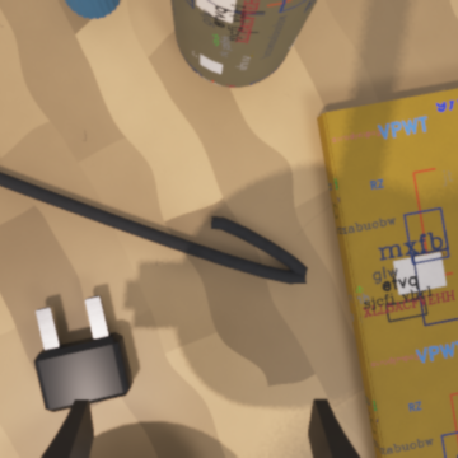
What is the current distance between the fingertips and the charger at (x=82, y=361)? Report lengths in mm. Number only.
66

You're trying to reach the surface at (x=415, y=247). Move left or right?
right

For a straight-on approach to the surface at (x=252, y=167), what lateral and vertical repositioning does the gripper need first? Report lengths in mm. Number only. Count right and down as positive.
23, -58

